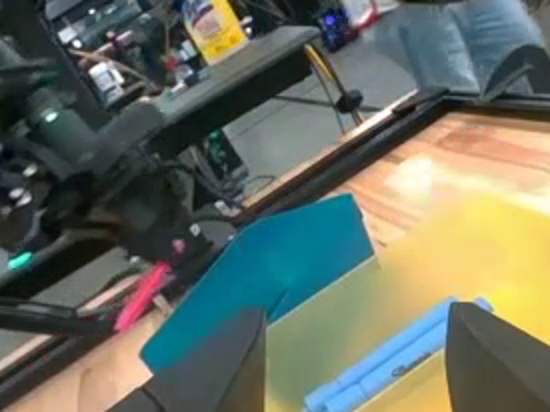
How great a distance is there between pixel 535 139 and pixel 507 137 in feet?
0.133

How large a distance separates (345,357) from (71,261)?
2.562ft

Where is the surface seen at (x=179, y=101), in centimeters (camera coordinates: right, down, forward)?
(-16.7, -18.3, 115.0)

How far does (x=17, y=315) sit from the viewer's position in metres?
0.736

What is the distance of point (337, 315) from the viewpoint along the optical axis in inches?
16.20

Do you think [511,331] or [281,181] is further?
[281,181]

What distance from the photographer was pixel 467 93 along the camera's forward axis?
76.6cm

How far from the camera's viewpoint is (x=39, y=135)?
0.447 metres

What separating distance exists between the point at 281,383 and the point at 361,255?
16.5 cm

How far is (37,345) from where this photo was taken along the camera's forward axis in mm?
803

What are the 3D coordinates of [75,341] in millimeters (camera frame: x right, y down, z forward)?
(-231, 157, 757)

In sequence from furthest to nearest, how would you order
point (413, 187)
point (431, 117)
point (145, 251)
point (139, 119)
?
point (431, 117) → point (413, 187) → point (145, 251) → point (139, 119)

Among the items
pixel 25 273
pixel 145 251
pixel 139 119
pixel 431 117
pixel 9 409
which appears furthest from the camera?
pixel 25 273

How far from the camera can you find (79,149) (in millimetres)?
445

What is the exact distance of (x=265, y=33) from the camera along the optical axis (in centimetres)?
147.8

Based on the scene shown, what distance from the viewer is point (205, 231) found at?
774mm

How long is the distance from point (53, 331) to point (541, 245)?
0.571 meters

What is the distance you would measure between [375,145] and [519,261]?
1.343ft

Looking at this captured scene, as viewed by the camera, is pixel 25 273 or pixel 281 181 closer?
pixel 281 181

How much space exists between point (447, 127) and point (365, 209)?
15.9cm

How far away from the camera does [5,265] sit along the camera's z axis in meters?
1.131

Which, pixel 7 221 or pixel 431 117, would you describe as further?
pixel 431 117

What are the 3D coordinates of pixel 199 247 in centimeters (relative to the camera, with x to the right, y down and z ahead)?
(-8.7, 4.8, 75.7)
